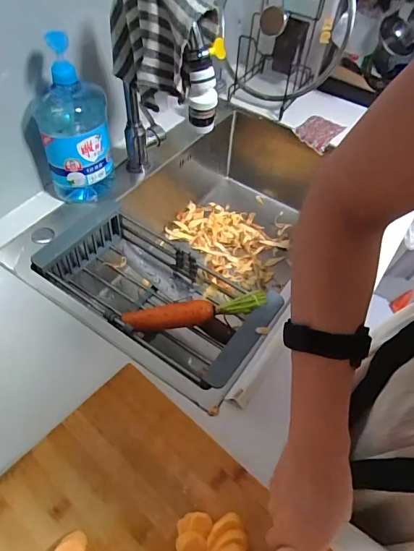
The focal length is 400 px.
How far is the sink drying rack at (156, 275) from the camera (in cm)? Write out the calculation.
Opposite edges: (68, 227), (252, 348)
Actual size ≈ 37.2 cm
Apparent size = sqrt((252 - 68)^2 + (348 - 227)^2) = 220 px
Depth = focal length * actual size / apparent size = 400 * 37.2 / 220 = 67.6 cm
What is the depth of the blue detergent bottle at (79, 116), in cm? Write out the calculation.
Opposite edges: (61, 31), (81, 202)
Actual size ≈ 28.5 cm
Apparent size = sqrt((81 - 61)^2 + (202 - 31)^2) = 172 px
Depth = focal length * actual size / apparent size = 400 * 28.5 / 172 = 66.3 cm
